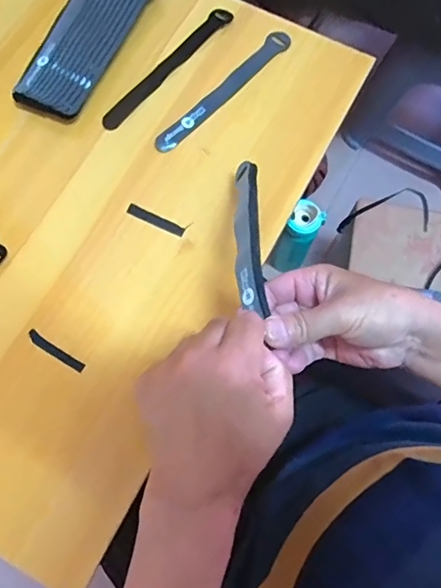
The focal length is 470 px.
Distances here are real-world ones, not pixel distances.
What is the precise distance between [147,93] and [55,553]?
449 millimetres

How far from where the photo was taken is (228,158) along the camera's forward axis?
48.8cm

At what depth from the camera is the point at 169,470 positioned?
277mm

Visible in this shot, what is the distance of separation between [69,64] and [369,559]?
1.679 ft

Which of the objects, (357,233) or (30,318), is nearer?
(30,318)

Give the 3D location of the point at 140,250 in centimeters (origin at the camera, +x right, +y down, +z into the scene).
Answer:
(-7.8, -4.3, 45.8)

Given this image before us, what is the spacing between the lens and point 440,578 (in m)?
0.253

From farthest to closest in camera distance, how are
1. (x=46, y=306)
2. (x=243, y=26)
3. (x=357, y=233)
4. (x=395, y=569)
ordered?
(x=357, y=233) → (x=243, y=26) → (x=46, y=306) → (x=395, y=569)

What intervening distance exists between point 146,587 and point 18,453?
0.575 ft

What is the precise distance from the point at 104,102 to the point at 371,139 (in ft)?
2.301

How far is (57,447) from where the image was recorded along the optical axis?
40.1 cm

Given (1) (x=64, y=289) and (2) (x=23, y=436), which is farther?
(1) (x=64, y=289)

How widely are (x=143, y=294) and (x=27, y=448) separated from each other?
165mm

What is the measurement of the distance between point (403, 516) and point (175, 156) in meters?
0.374

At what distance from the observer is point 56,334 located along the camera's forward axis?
430 mm

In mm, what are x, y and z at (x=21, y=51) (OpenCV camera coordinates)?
(-229, -278, 534)

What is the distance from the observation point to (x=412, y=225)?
0.751 metres

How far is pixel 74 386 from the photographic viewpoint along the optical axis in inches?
16.44

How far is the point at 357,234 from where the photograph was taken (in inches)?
29.95

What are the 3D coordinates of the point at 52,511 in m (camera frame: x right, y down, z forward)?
(-0.138, 0.178, 0.388)

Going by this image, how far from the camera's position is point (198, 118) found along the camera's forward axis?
19.47 inches

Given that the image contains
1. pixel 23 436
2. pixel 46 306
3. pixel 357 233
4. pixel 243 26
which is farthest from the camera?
pixel 357 233

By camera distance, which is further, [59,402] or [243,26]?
[243,26]
